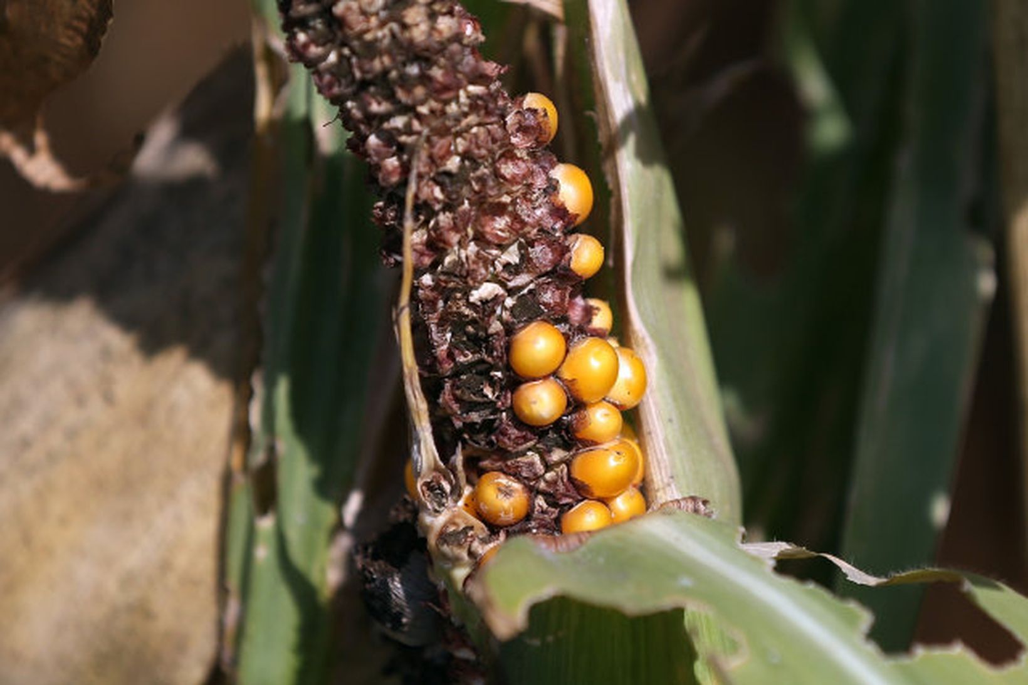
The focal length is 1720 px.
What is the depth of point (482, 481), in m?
0.212
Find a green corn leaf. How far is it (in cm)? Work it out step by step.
Pixel: (308, 400)
Opposite edges: (277, 678), (303, 71)
Span in pixels = sqrt((303 - 277)**2 + (678 - 71)**2) = 608 px
Real span ~ 9.2 cm
Distance from the camera = focal length * real span / span in pixels = 1720 * 9.2 / 608 = 26.0 cm
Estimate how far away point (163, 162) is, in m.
0.304
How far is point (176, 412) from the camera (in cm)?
27.8
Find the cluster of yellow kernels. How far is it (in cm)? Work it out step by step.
Pixel: (573, 386)
Opposite edges: (555, 108), (571, 531)
Span in pixels = sqrt((571 - 555)**2 + (531 - 108)**2) = 423 px
Real span ~ 5.2 cm
Distance from the camera = focal length * real span / span in pixels = 1720 * 5.2 / 423 = 21.1 cm
